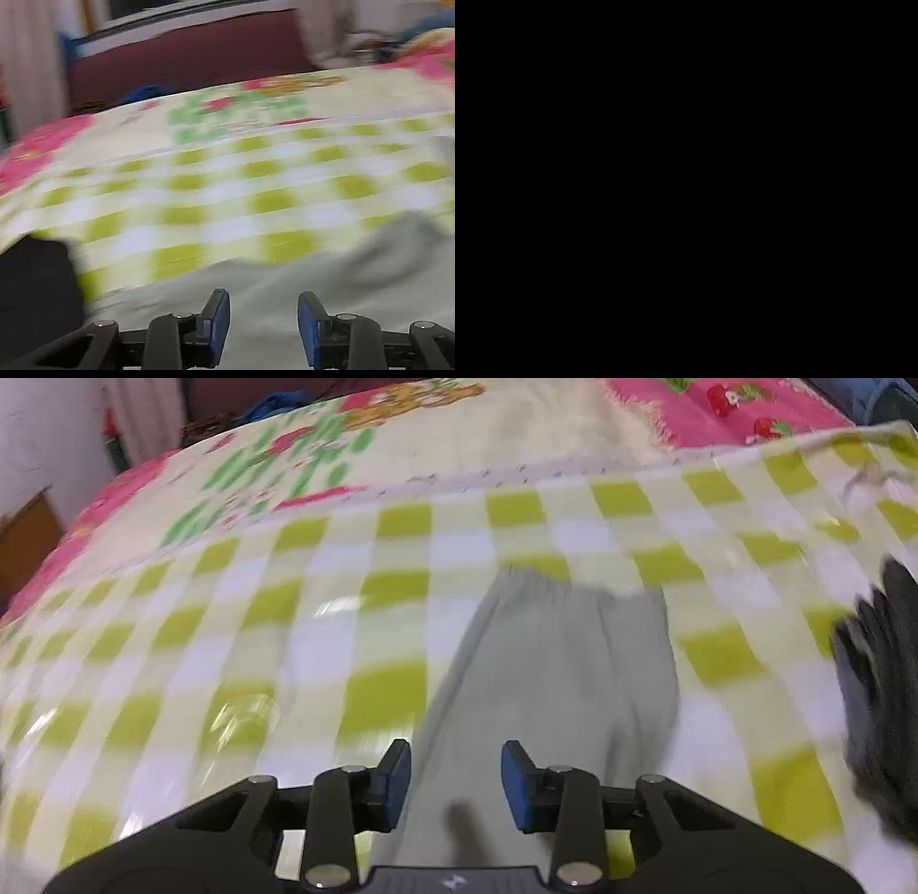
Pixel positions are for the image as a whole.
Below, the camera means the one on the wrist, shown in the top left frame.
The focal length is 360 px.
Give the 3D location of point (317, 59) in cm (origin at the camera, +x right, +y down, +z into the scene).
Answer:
(53.9, -78.1, 207.0)

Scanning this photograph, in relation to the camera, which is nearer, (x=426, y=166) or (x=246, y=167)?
(x=426, y=166)

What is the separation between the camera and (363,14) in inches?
82.94

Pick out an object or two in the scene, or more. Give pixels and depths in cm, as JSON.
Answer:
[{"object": "black garment", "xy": [1, 305], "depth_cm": 26.3}, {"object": "pants", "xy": [382, 290], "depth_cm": 24.3}]

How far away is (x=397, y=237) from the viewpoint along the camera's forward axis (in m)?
0.272

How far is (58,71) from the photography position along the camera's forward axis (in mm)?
2079

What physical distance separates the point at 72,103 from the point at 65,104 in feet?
0.179

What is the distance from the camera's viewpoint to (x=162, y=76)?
2.136 metres

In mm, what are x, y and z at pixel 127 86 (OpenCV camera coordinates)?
(-633, -623, 2150)

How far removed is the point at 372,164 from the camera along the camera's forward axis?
478mm

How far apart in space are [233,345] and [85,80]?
229.6cm

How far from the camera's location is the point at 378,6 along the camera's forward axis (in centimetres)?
206.6

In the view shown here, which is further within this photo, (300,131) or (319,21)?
(319,21)

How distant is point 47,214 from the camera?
1.588ft

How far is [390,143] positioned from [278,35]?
1734 mm

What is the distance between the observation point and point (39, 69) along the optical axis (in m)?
2.035

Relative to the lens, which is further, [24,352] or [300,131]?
[300,131]

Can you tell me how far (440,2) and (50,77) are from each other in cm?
232.9
